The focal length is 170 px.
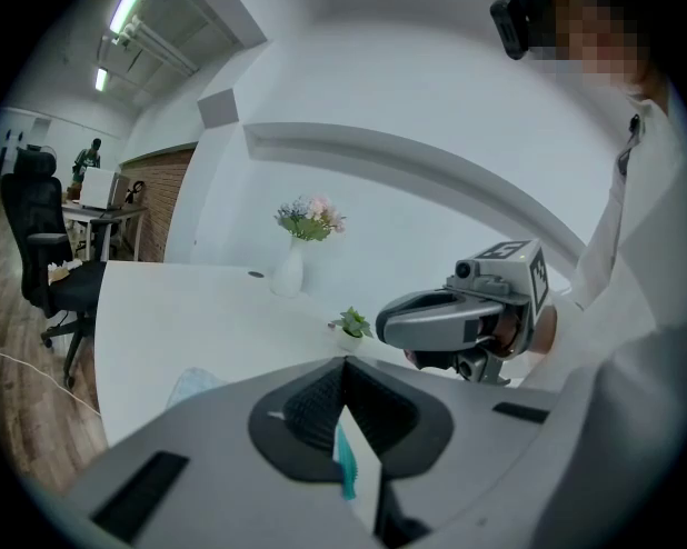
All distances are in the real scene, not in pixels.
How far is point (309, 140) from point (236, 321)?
3.029ft

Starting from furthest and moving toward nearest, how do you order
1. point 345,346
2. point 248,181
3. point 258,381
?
point 248,181
point 345,346
point 258,381

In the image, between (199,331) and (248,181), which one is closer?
(199,331)

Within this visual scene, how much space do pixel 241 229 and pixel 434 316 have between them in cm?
106.4

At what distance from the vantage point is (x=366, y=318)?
73.6 cm

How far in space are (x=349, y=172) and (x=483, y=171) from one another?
1.847ft

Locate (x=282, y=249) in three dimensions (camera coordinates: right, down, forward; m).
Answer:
(-0.309, -0.128, 0.821)

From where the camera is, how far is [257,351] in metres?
0.262

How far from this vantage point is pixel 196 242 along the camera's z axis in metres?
0.763

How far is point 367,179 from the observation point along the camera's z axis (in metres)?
0.699

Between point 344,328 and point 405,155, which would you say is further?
point 405,155

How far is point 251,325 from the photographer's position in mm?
329

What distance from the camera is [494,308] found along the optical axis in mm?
103

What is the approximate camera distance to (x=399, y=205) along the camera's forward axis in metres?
0.672

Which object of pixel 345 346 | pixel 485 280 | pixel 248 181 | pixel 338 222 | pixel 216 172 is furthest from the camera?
pixel 248 181

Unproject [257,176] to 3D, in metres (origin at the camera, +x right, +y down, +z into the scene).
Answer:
(-0.508, -0.584, 0.844)

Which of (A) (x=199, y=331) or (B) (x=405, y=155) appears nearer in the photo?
(A) (x=199, y=331)

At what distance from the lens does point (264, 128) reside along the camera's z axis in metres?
0.698

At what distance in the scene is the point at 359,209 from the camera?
0.717m

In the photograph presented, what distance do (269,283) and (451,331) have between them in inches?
24.17

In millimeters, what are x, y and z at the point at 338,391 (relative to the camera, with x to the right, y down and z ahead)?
(-3, 75, 94)

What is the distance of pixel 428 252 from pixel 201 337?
2.498 feet

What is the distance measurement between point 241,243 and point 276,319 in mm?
720
